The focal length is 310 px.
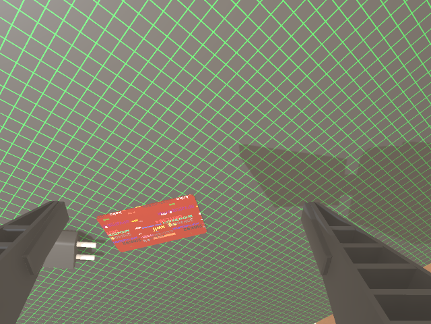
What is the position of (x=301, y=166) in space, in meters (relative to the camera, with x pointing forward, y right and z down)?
(0.256, 0.071, 0.004)

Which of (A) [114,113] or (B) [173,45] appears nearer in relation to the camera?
(B) [173,45]

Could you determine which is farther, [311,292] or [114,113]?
[311,292]

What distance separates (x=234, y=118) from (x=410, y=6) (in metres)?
0.12

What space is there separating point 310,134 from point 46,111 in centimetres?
18.3

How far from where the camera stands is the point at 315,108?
0.22m

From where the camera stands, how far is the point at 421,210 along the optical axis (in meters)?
0.32

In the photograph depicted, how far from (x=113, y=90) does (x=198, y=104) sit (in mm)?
55

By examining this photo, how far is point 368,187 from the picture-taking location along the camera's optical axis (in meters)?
0.28

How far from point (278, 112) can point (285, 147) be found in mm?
33

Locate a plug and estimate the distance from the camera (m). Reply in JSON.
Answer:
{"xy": [67, 251], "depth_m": 0.265}

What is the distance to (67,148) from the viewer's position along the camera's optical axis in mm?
217

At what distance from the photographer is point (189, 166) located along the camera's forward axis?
241mm

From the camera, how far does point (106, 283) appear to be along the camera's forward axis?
330 millimetres

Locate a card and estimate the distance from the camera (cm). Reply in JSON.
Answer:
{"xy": [154, 224], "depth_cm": 27.7}

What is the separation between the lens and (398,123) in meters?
0.24

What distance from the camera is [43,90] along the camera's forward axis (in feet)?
0.62

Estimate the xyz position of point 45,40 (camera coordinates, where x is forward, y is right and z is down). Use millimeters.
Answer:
(171, -94, -67)
